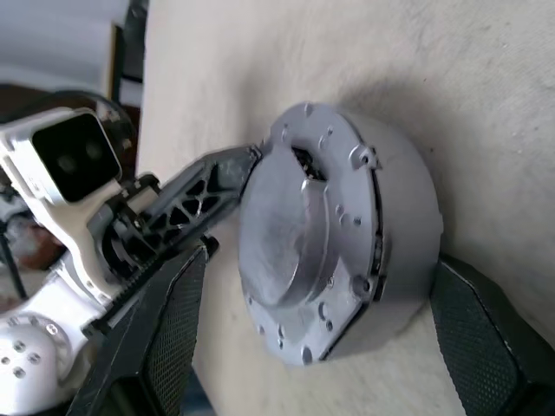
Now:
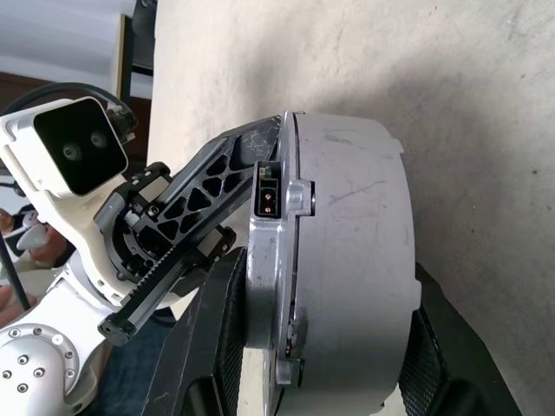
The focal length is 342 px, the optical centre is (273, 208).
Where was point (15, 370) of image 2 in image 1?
[12, 357]
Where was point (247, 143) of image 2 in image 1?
moved
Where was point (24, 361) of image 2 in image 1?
[21, 349]
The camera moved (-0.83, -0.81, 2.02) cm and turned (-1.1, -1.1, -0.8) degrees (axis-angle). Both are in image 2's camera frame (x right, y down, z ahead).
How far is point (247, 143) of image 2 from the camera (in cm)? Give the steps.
Same point in image 1: it moved, so can't triangulate
Estimated depth ≈ 12.3 cm
